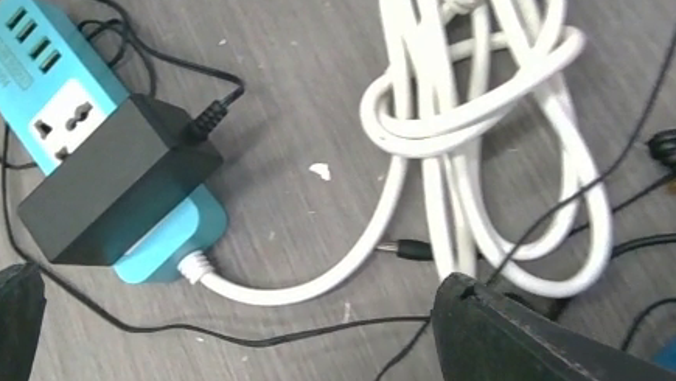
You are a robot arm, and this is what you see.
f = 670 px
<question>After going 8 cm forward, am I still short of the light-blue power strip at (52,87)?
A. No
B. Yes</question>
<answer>B.</answer>
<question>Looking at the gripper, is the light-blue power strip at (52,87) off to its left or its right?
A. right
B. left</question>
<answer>B.</answer>
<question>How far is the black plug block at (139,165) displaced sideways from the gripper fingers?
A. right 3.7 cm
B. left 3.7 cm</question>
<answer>B.</answer>
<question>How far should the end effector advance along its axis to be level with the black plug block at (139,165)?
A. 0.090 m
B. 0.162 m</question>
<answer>A.</answer>
